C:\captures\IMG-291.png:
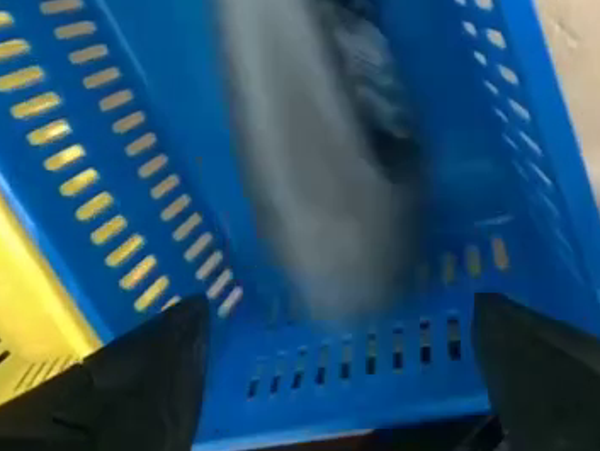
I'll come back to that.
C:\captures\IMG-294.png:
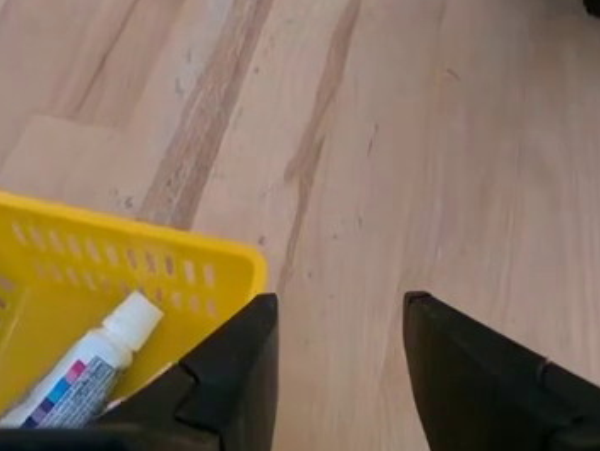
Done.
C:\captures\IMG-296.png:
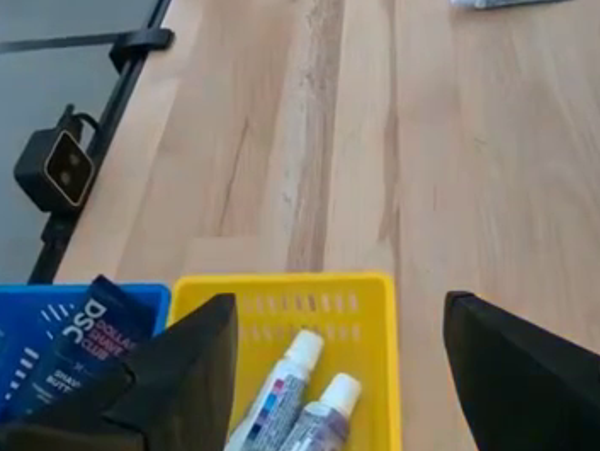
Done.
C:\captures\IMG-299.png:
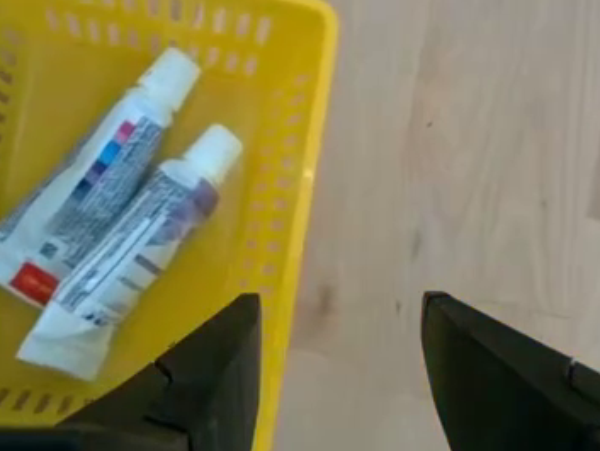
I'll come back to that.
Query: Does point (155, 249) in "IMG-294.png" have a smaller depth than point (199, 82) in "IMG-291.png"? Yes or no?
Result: no
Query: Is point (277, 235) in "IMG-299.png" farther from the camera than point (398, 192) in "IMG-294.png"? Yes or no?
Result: no
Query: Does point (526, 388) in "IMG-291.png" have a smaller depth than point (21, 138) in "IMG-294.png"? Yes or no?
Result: yes
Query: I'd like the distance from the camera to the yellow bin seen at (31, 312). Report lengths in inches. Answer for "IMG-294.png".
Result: 9 inches
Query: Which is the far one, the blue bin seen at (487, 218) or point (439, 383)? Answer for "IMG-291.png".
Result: the blue bin seen at (487, 218)
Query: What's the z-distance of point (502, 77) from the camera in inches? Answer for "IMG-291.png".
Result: 4 inches
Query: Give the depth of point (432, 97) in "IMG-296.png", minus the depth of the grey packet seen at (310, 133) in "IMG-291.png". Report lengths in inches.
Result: 11 inches
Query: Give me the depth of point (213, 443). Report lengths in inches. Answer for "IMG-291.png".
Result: 6 inches
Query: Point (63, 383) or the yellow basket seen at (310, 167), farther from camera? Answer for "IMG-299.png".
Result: point (63, 383)
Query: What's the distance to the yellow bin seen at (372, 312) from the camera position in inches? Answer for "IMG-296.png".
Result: 11 inches
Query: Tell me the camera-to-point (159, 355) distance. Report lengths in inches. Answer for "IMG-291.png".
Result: 3 inches
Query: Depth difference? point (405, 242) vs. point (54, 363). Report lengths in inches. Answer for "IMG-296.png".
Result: 3 inches
